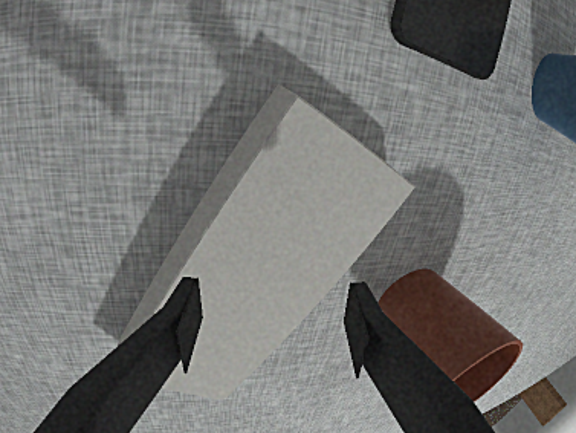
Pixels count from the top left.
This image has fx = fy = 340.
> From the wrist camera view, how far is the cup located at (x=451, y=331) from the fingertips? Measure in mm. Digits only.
132
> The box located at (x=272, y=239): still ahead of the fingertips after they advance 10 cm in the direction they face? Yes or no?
No
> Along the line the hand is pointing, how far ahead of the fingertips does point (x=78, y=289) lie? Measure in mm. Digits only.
53
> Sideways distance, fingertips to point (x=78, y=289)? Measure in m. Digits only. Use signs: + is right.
-0.115
